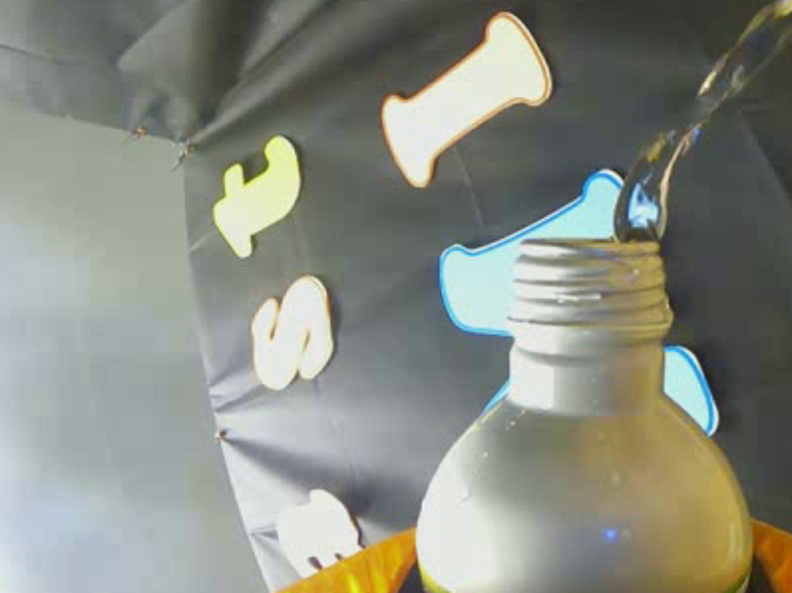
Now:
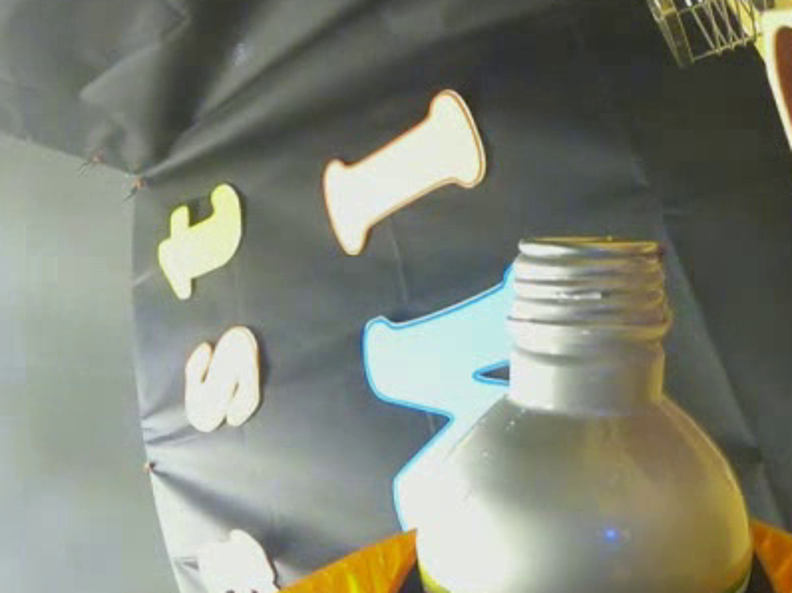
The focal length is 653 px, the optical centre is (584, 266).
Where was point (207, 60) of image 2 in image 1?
[248, 13]
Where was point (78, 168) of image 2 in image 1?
[123, 141]
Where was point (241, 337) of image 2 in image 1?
[308, 287]
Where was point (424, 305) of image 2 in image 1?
[501, 228]
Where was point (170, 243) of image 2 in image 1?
[225, 203]
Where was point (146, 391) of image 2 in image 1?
[211, 356]
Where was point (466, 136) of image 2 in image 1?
[528, 55]
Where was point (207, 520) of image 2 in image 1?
[284, 484]
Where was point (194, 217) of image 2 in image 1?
[248, 174]
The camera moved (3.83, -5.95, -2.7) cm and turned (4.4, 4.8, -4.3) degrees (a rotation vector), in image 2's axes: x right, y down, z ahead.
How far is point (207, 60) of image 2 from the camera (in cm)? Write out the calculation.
Same point in image 1: (248, 13)
Lens distortion: too large to triangulate
Depth ≈ 97.5 cm
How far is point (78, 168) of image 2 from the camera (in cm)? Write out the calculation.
Same point in image 1: (123, 141)
Lens distortion: too large to triangulate
Depth ≈ 120.3 cm
